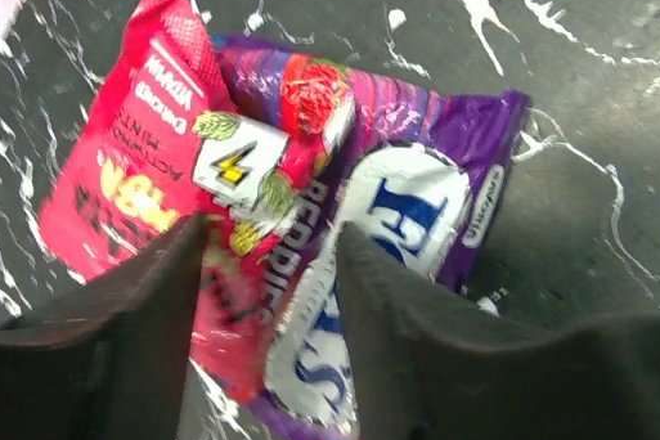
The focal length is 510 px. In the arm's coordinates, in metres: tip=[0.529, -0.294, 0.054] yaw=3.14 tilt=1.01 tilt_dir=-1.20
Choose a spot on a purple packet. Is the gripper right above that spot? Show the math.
Purple packet: pixel (412, 205)
Spot straight below the gripper: (267, 233)
Offset right in the image ~ 0.043 m
Offset up in the image ~ 0.009 m
Image right, in the arm's axes = (cos(yaw), sin(yaw)) = (cos(3.14), sin(3.14)) = (-1.000, 0.002)
Image up, in the arm's axes = (-sin(yaw), cos(yaw)) = (-0.002, -1.000)
Move = offset right * image right + offset up * image up = 0.043 * (-1.000, 0.002) + 0.009 * (-0.002, -1.000) = (-0.043, -0.009) m
Target = tip + move = (0.529, -0.294) + (-0.043, -0.009) = (0.486, -0.303) m
Length of the move = sqrt((-0.043)**2 + (-0.009)**2) = 0.044 m
Lined up (within 0.02 m)? 0.044 >= 0.02, so no
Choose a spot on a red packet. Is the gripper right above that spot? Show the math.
Red packet: pixel (129, 153)
Spot straight below the gripper: (267, 233)
Offset right in the image ~ -0.033 m
Offset up in the image ~ 0.024 m
Image right, in the arm's axes = (cos(yaw), sin(yaw)) = (cos(3.14), sin(3.14)) = (-1.000, 0.002)
Image up, in the arm's axes = (-sin(yaw), cos(yaw)) = (-0.002, -1.000)
Move = offset right * image right + offset up * image up = -0.033 * (-1.000, 0.002) + 0.024 * (-0.002, -1.000) = (0.033, -0.024) m
Target = tip + move = (0.529, -0.294) + (0.033, -0.024) = (0.562, -0.318) m
Length of the move = sqrt(0.033**2 + (-0.024)**2) = 0.041 m
Lined up (within 0.02 m)? 0.041 >= 0.02, so no
